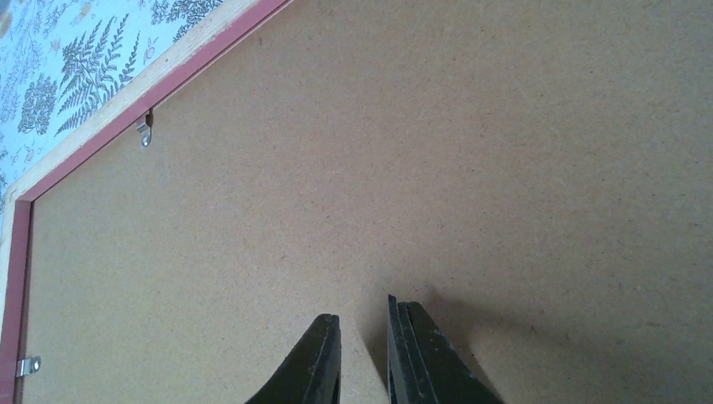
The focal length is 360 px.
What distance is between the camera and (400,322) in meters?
0.081

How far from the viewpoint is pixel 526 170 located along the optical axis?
0.092 m

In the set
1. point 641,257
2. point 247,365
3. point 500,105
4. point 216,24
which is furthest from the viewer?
point 216,24

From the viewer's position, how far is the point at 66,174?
0.713ft

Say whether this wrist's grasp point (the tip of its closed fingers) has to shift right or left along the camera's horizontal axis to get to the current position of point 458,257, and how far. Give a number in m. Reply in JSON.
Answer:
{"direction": "right", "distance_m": 0.025}

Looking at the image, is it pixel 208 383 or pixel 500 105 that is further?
pixel 208 383

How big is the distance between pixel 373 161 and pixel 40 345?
0.215 m

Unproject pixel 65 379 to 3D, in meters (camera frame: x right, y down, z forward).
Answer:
(-0.145, 0.086, 0.177)

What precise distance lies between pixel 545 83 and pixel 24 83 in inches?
16.19

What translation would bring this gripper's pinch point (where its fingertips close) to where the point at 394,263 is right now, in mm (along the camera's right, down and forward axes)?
(9, -17, 11)

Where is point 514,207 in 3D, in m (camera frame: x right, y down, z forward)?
(0.040, 0.001, 0.092)

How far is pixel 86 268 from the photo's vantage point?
18.7cm

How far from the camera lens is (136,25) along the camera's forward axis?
0.775ft

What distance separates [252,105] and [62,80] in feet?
0.751

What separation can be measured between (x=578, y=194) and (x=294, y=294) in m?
0.088

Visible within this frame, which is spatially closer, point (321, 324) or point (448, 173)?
point (321, 324)

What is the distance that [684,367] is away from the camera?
0.228 feet

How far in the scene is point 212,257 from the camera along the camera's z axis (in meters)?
0.143

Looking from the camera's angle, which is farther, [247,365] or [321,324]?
[247,365]

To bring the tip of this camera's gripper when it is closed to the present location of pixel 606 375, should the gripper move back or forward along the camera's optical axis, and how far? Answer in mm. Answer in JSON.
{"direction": "back", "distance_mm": 20}

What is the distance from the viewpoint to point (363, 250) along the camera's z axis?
0.370ft

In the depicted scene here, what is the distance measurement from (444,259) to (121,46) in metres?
0.261

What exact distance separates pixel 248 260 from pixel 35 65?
330mm

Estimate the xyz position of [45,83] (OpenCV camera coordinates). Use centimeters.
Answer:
(-25.4, -9.9, 29.0)

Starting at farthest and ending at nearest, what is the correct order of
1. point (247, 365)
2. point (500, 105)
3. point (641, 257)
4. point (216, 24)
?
point (216, 24) > point (247, 365) > point (500, 105) > point (641, 257)

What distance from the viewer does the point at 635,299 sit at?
0.076 metres

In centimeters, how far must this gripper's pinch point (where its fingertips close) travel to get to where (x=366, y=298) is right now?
1.4
